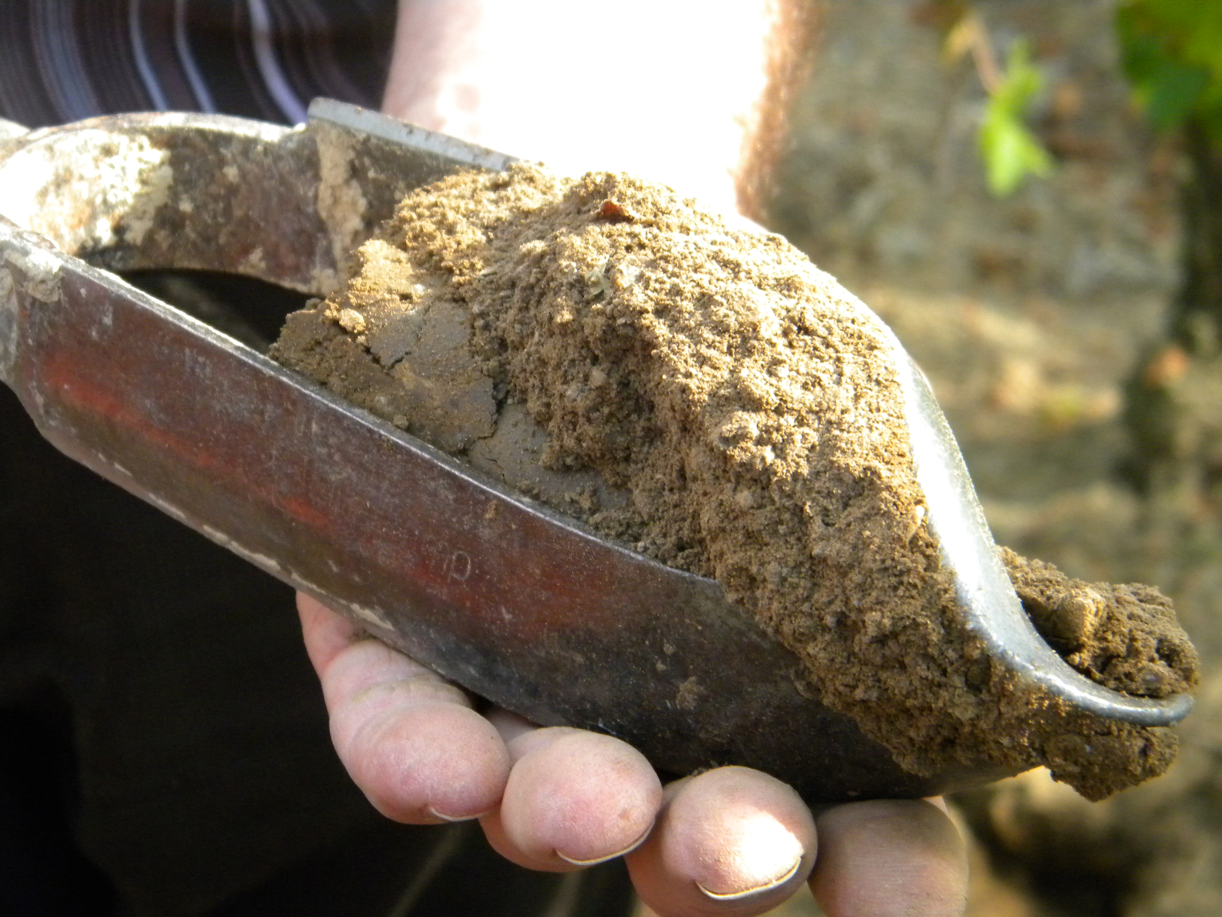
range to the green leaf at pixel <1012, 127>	22 in
